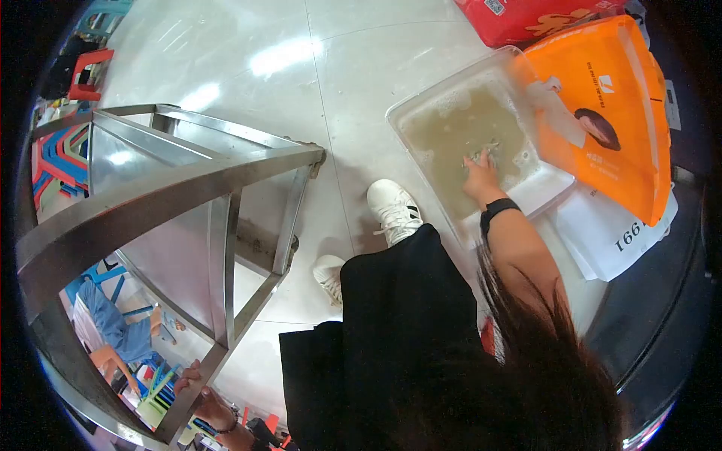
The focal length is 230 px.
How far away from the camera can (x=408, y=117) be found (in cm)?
43.4

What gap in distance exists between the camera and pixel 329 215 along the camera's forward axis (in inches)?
22.39

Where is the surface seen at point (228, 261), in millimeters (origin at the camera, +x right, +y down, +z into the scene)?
(-149, 37, 209)

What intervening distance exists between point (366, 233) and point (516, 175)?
1.309 ft

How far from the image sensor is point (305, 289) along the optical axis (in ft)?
2.13

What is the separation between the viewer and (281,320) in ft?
2.25

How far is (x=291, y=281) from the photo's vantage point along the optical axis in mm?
656

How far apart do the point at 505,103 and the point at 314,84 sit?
0.44 m

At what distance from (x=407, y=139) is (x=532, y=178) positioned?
1.015ft

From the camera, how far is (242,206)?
0.49m

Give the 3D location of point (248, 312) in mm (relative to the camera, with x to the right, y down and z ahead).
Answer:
(-214, 153, 346)

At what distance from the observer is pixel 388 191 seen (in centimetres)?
48.3

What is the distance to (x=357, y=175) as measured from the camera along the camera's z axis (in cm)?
52.5

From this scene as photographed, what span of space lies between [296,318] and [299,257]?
0.23 meters

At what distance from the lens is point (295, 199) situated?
1.309 feet

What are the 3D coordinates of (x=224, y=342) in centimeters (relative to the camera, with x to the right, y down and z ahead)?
(-21.6, 17.2, 26.0)
